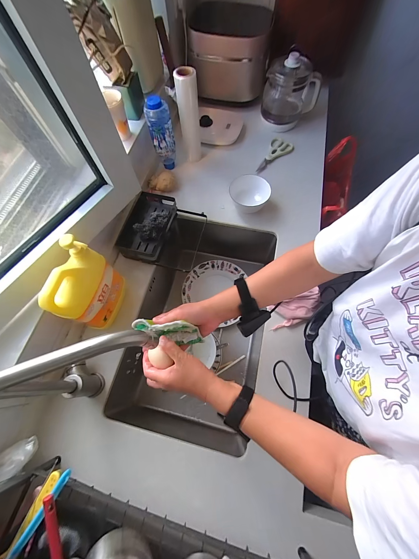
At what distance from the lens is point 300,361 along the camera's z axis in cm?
54.6

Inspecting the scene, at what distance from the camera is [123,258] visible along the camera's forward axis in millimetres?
666

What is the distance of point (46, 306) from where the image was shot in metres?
0.403

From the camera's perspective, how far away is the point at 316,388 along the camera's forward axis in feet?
1.708

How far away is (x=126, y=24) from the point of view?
56.9cm

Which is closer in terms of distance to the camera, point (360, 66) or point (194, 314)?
point (194, 314)

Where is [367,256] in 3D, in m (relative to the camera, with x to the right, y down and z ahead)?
(0.217, -0.032, 0.305)

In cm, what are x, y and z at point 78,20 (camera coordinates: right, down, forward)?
(-29.5, -58.2, 50.0)

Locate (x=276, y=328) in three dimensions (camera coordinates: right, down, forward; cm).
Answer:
(17.3, 12.7, 57.4)

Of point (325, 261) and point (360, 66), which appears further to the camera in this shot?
point (360, 66)

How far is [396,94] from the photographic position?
1.028 meters

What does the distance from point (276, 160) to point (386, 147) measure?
2.751ft

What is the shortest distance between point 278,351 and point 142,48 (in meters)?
0.927

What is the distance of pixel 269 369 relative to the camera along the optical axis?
548 mm

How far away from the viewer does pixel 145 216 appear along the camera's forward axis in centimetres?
69.0

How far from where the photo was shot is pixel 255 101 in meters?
0.922

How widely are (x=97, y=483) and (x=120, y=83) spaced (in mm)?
997

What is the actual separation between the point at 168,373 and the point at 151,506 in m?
0.326

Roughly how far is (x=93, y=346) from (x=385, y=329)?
0.357 meters

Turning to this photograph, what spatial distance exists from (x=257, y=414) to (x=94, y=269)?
40.8 centimetres

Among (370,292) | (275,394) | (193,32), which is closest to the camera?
(370,292)

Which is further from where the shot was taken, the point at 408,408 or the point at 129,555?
the point at 129,555

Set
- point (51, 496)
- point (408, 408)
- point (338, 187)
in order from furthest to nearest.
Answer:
point (338, 187) > point (51, 496) > point (408, 408)
